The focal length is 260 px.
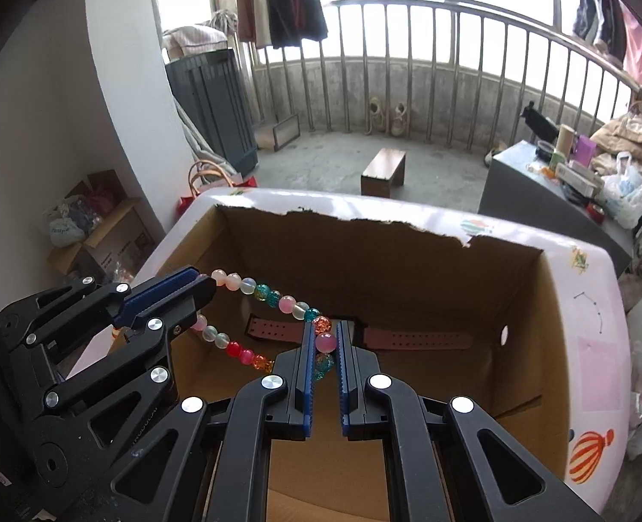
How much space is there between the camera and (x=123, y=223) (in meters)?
0.89

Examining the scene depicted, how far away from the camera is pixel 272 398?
6.9 cm

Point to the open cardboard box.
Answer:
(532,328)

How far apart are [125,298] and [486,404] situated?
0.854 feet

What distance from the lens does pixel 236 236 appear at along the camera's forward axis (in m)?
0.25

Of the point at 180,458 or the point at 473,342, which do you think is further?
the point at 473,342

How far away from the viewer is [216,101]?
3.452 feet

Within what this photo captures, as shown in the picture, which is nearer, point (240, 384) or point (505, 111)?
point (240, 384)

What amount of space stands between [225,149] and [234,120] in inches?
6.81

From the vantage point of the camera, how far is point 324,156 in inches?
60.97

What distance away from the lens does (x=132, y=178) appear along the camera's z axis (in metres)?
0.77

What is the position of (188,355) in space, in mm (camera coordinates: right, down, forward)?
(-123, 87, 211)

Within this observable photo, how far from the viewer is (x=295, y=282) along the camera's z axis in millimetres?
264

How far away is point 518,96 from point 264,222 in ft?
5.94

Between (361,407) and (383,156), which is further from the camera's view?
(383,156)

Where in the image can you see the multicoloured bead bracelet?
(276, 300)

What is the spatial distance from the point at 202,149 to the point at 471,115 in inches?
62.82

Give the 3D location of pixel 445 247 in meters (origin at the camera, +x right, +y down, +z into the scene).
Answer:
(0.092, -0.011, 0.181)

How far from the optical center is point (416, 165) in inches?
54.26
